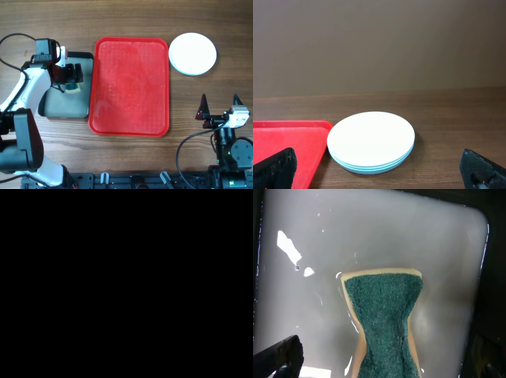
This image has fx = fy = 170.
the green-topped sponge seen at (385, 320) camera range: 11.3 centimetres
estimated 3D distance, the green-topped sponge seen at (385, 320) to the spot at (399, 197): 9.2 centimetres
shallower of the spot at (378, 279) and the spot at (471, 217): the spot at (378, 279)
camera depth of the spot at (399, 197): 12.8 centimetres
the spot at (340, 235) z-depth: 12.8 centimetres
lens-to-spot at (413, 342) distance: 14.2 centimetres
